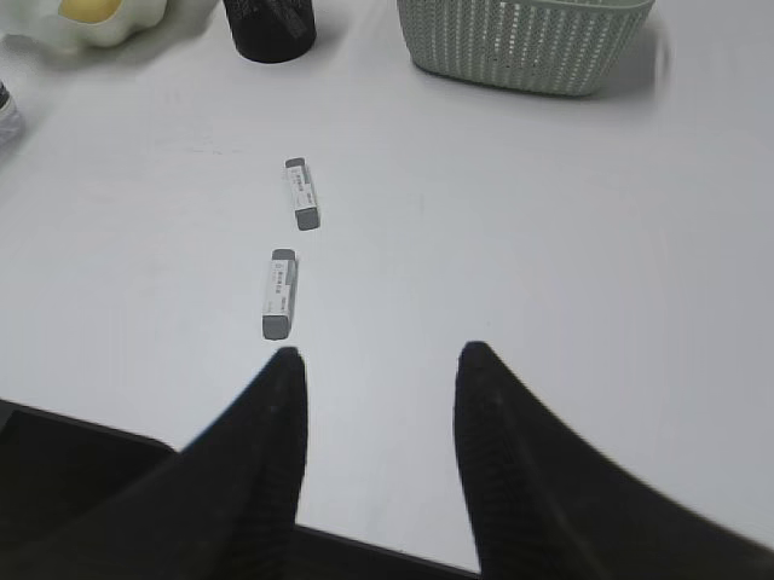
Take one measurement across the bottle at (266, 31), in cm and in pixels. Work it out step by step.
True span ≈ 6.9 cm
Opposite edges: (232, 31), (315, 31)
Span in pixels = 315 - 232 = 83 px
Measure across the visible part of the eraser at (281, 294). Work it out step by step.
True span ≈ 1.8 cm
Opposite edges: (266, 293), (295, 296)
Span in pixels = √((295 - 266)² + (296 - 293)²) = 29 px
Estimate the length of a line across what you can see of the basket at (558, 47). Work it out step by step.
True span ≈ 16.7 cm
Opposite edges: (408, 47), (625, 47)
Span in pixels = 625 - 408 = 217 px
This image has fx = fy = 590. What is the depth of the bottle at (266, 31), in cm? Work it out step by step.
Depth = focal length · true span / span in pixels = 590 · 6.9 / 83 = 49.0 cm
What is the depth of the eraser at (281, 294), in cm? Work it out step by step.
Depth = focal length · true span / span in pixels = 590 · 1.8 / 29 = 36.6 cm
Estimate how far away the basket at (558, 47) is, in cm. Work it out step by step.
Depth = focal length · true span / span in pixels = 590 · 16.7 / 217 = 45.4 cm
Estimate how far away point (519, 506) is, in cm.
7.7
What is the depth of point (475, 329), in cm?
36.3
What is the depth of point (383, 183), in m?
0.434
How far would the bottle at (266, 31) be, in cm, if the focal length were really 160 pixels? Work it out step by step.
Depth = focal length · true span / span in pixels = 160 · 6.9 / 83 = 13.3 cm
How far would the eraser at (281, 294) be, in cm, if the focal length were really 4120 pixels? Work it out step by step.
Depth = focal length · true span / span in pixels = 4120 · 1.8 / 29 = 255.7 cm
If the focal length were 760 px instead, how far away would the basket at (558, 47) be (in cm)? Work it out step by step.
Depth = focal length · true span / span in pixels = 760 · 16.7 / 217 = 58.5 cm
